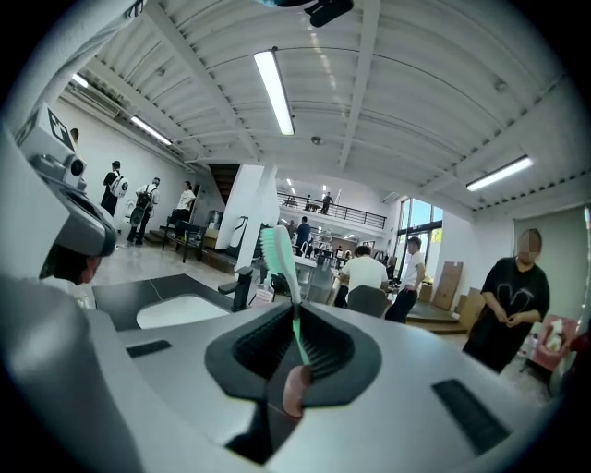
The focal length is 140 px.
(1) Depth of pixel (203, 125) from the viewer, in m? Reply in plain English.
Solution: Along the camera's viewing axis, pixel (203, 125) is 2.161 m out.
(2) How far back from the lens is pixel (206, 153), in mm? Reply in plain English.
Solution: From the lens, pixel (206, 153) is about 3017 mm away.
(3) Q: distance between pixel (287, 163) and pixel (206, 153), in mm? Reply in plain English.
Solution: The segment joining pixel (287, 163) and pixel (206, 153) has a length of 2362 mm.
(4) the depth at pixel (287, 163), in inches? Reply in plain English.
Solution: Seen from the camera, pixel (287, 163) lies at a depth of 103.6 in.
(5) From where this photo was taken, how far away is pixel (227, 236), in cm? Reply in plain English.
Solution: From where the picture was taken, pixel (227, 236) is about 311.5 cm away.
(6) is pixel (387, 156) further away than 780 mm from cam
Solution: Yes
